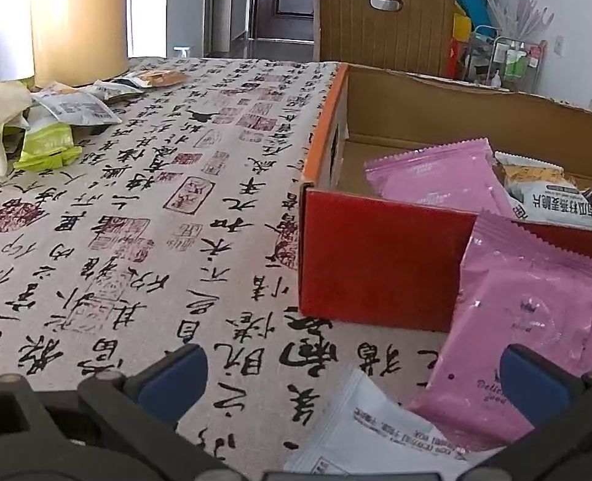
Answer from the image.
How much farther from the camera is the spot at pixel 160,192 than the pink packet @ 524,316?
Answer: 156 mm
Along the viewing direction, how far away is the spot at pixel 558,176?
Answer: 265 mm
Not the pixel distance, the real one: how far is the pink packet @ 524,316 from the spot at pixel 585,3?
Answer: 1832 mm
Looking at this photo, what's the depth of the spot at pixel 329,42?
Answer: 1068 mm
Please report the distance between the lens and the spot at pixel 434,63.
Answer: 1127 mm
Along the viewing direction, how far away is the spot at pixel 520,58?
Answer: 1668 mm
